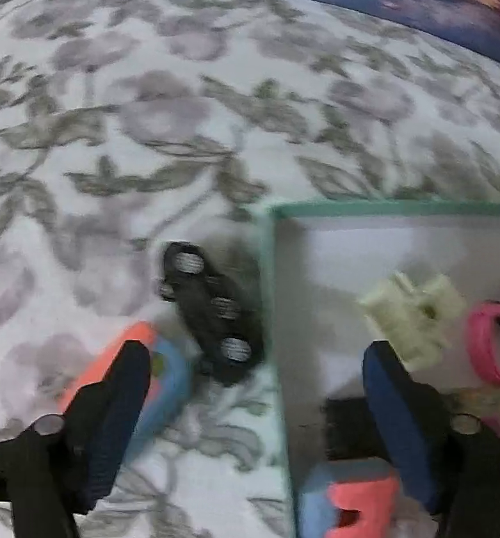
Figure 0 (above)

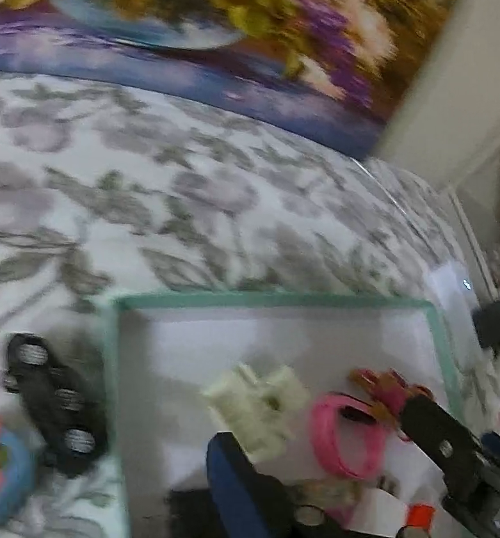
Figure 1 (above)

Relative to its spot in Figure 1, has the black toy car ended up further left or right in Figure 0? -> right
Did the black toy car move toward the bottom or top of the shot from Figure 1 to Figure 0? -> top
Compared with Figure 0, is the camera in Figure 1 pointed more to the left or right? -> right
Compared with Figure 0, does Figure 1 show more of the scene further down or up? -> up
